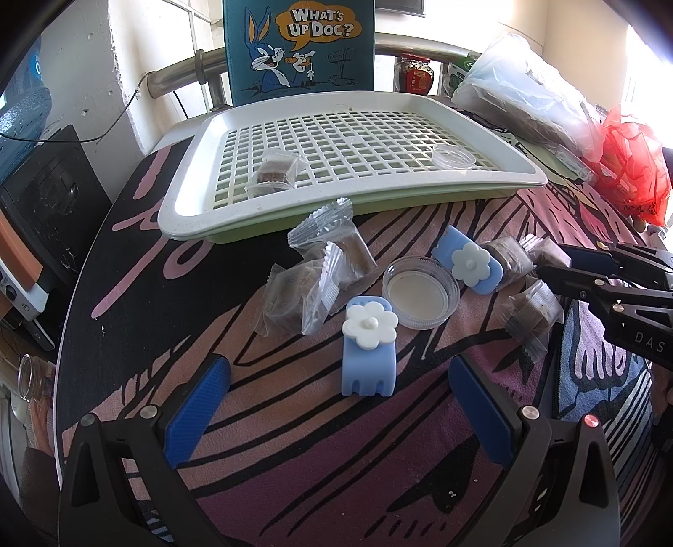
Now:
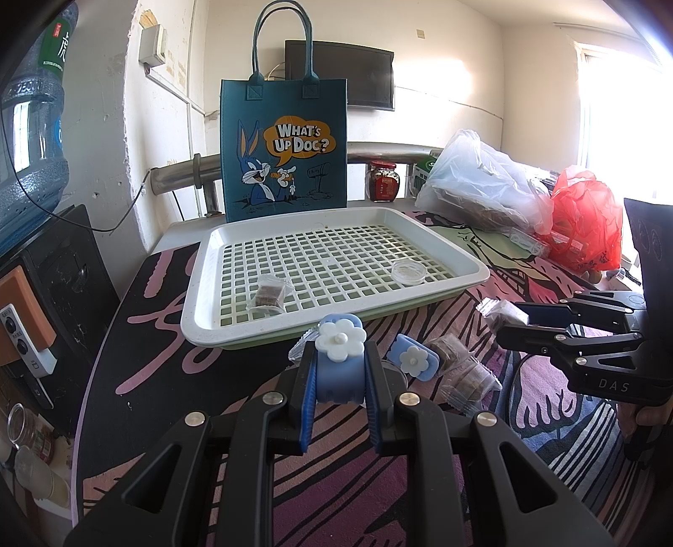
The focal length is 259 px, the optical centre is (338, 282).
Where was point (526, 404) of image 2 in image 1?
[584, 348]
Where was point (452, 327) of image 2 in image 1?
[506, 231]
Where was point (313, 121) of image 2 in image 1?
[334, 6]
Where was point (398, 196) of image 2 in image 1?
[431, 92]
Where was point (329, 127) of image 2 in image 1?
[354, 12]
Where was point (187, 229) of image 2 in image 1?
[190, 125]
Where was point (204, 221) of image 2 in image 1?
[209, 115]
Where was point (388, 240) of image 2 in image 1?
[424, 126]
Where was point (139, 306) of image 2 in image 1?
[127, 211]
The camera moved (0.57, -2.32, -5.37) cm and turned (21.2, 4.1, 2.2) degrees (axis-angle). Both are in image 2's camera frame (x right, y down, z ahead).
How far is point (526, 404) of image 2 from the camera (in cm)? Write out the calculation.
In image 1: (584, 348)
Lens distortion: too large to triangulate
Estimated depth ~ 15.0 cm
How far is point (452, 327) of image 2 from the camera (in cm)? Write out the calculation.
In image 1: (506, 231)
Lens distortion: too large to triangulate
Estimated depth ~ 23.5 cm
